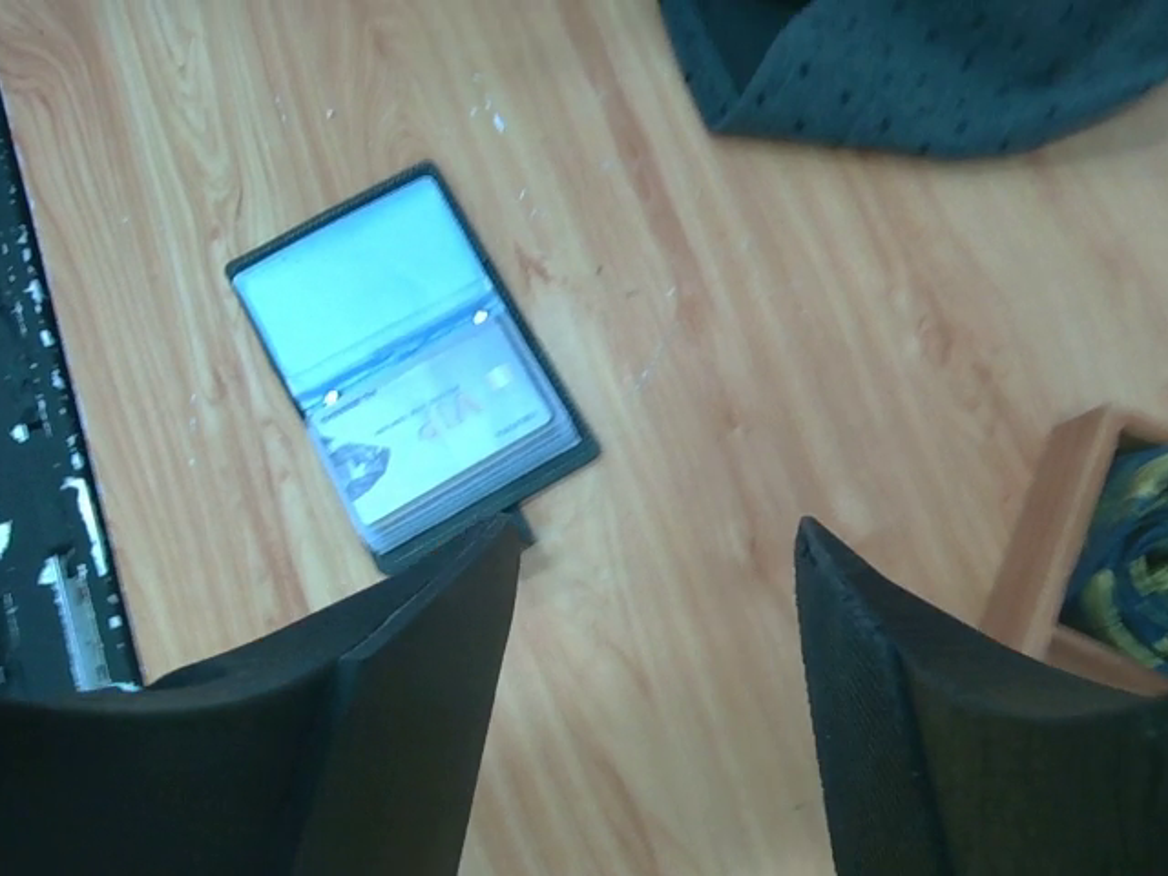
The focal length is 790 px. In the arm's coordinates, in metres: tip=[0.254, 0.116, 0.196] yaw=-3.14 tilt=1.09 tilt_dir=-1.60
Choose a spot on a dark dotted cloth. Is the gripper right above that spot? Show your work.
Dark dotted cloth: pixel (929, 77)
Spot straight below the gripper: (640, 577)
Gap right in the image ≈ 0.132 m
Gap up in the image ≈ 0.232 m
Image right, in the arm's axes = (cos(yaw), sin(yaw)) = (cos(-3.14), sin(-3.14)) = (-1.000, -0.002)
Image up, in the arm's axes = (-sin(yaw), cos(yaw)) = (0.002, -1.000)
Move = gap right × image right + gap up × image up = 0.132 × (-1.000, -0.002) + 0.232 × (0.002, -1.000) = (-0.132, -0.232) m
New position = tip + move = (0.254, 0.116) + (-0.132, -0.232) = (0.122, -0.116) m
Distance to move = √((-0.132)² + (-0.232)²) = 0.267 m
Lined up (within 0.02 m)? 0.267 ≥ 0.02, so no
